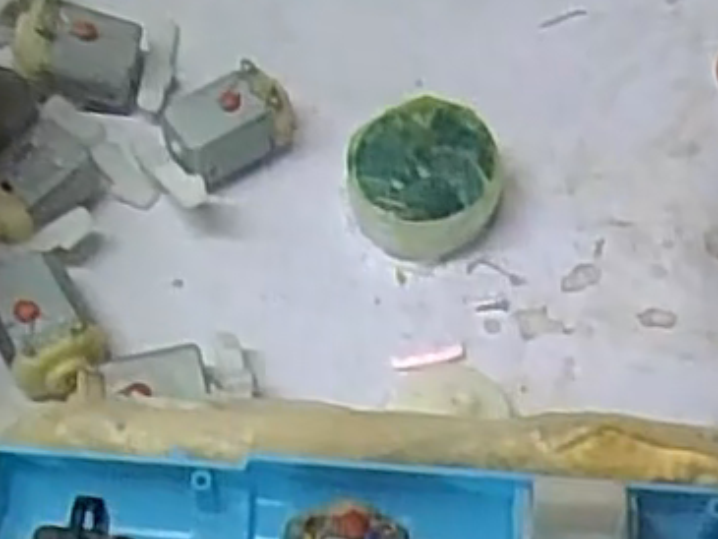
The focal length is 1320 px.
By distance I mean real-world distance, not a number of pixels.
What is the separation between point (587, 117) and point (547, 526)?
12.5cm

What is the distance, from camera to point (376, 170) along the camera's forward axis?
11.16 inches

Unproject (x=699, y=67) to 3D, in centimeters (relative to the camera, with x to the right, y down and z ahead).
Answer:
(8.2, -4.9, 31.9)

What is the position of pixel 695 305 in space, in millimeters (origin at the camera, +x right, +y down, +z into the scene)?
(73, 8, 286)

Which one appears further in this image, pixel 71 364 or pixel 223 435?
pixel 71 364

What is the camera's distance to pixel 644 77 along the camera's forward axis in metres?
0.317

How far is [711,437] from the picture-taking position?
8.81 inches

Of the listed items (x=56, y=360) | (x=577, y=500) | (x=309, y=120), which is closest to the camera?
(x=577, y=500)

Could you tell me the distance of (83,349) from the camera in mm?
264

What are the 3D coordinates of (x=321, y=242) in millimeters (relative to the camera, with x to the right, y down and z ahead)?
(-8, -6, 293)

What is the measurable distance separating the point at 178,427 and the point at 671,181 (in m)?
0.135

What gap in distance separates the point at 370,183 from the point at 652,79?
0.265ft

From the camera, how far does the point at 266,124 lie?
292 millimetres

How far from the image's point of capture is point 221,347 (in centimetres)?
27.0

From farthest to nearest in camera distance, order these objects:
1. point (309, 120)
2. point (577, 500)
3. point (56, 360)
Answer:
point (309, 120) > point (56, 360) > point (577, 500)

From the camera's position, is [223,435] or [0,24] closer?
[223,435]

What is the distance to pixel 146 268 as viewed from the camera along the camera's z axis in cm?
28.9

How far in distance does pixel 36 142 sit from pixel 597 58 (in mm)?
134

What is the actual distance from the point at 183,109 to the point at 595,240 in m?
0.096

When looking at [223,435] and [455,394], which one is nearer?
[223,435]

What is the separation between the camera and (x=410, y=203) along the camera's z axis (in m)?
0.279

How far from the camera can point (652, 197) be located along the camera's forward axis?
300 millimetres

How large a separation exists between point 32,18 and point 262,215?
67 mm
